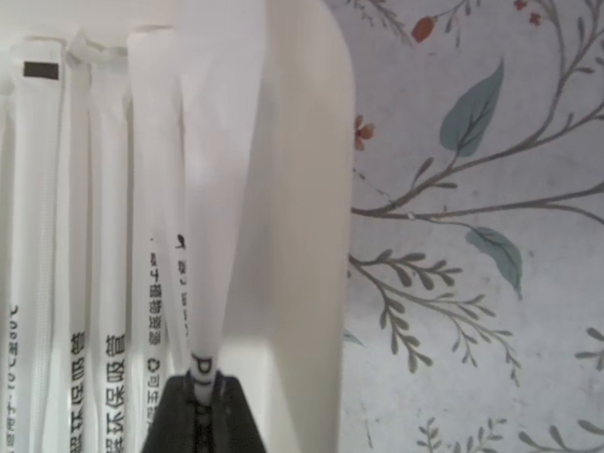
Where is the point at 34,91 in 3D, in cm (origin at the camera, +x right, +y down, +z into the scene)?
(-7.9, -3.7, 10.0)

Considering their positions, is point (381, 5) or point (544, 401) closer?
point (381, 5)

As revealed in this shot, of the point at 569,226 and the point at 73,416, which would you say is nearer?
the point at 73,416

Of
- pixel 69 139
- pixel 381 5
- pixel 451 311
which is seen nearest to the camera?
pixel 69 139

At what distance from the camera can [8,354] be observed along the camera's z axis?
11.2 cm

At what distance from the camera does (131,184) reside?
11.3 centimetres

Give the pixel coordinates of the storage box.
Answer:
(338,104)

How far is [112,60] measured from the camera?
107 millimetres

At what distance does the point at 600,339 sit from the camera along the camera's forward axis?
172 millimetres

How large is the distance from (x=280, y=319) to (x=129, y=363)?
50 millimetres

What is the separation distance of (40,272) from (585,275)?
18.2 centimetres

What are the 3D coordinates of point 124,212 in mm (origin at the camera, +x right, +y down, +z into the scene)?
(-55, -4, 114)

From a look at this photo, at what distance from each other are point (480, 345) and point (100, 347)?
12.7 centimetres

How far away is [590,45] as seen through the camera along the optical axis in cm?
15.4

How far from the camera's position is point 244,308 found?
134 millimetres

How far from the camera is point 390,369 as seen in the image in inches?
6.03

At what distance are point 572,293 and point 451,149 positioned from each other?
0.06 meters

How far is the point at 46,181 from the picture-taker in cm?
10.6
